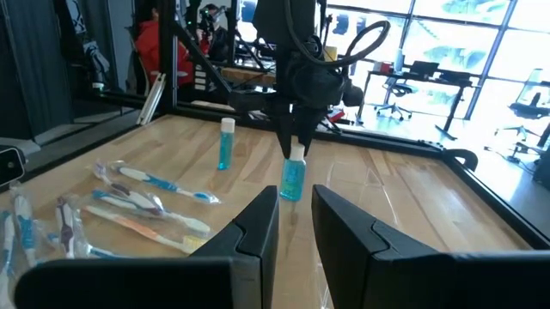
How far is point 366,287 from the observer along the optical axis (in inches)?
2.47

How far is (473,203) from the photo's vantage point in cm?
50.4

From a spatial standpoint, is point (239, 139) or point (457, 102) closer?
point (239, 139)

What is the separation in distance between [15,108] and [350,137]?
8.933 ft

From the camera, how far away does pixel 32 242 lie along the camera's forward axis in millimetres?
286

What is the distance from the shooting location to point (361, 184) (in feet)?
1.71

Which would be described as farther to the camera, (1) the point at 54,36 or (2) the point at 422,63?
(2) the point at 422,63

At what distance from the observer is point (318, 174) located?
0.53 m

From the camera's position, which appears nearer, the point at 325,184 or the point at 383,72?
the point at 325,184

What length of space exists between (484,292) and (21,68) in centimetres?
305.7

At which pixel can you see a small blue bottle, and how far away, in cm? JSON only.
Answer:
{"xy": [292, 178], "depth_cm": 42.2}

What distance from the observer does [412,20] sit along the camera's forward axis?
3842mm

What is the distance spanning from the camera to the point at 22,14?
2169 mm

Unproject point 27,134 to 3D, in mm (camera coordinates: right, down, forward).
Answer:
(-2073, -154, 2345)

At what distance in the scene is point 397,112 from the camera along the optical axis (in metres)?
3.99

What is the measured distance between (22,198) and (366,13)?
4495 mm

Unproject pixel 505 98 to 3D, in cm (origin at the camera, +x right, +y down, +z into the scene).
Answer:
(304.3, -71.1, 363.4)

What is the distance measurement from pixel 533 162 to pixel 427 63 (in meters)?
1.66
